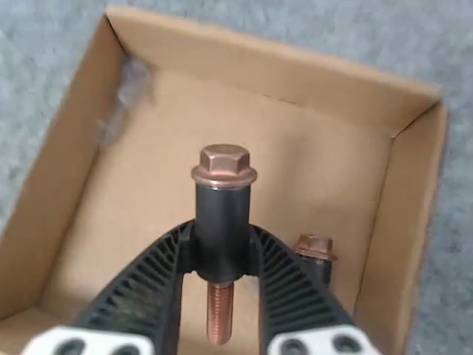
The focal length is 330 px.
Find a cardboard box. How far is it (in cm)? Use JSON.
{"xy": [281, 70], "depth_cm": 17.4}
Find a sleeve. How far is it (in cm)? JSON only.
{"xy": [220, 211], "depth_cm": 10.9}
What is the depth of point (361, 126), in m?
0.194
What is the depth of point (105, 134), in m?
0.199
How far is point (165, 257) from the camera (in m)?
0.104
